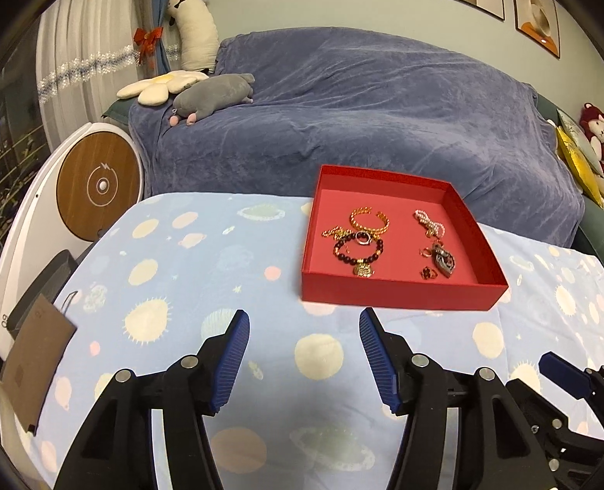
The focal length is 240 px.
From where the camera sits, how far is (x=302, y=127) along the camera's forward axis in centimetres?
77.9

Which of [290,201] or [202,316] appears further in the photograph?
[290,201]

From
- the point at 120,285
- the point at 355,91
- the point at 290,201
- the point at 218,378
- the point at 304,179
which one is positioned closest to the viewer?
the point at 218,378

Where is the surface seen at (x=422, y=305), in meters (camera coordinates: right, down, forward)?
(0.131, 0.065, 0.231)

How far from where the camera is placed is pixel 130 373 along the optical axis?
60mm

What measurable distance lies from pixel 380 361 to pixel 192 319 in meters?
0.214

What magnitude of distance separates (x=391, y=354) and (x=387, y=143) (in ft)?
2.581

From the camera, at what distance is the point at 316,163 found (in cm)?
79.6

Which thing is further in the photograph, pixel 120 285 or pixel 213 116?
pixel 213 116

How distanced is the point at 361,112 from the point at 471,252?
83.9cm

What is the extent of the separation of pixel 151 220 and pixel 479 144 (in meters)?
1.157

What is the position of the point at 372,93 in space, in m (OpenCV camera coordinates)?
(0.326, -0.713, 0.924)

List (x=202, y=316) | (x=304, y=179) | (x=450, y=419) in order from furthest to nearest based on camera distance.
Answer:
(x=304, y=179) > (x=202, y=316) > (x=450, y=419)

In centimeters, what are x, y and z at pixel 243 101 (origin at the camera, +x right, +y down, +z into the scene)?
(-29.7, -73.2, 104.0)

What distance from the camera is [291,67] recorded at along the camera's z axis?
1.060 metres

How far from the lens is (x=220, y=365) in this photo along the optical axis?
0.241 ft

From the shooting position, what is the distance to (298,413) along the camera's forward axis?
0.165m

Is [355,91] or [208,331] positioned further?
[355,91]

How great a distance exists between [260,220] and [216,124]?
70.9 cm

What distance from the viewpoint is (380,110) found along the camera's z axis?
918mm

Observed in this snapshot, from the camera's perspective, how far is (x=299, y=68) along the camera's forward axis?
1.035 metres

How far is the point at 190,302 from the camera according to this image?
248mm

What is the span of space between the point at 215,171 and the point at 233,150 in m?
0.120
